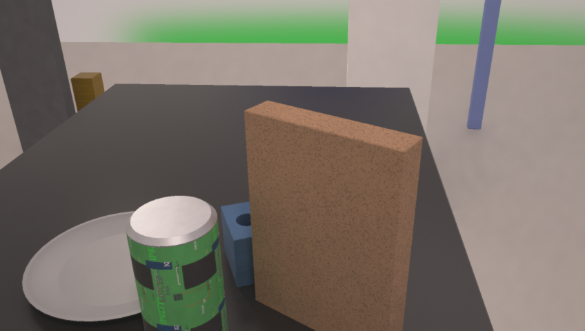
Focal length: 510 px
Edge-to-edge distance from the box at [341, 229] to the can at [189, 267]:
3.8 cm
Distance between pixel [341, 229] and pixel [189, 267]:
11.2 cm
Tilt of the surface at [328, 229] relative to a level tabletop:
90°
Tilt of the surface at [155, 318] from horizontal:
90°
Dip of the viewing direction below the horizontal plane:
26°
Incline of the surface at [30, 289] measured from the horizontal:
28°
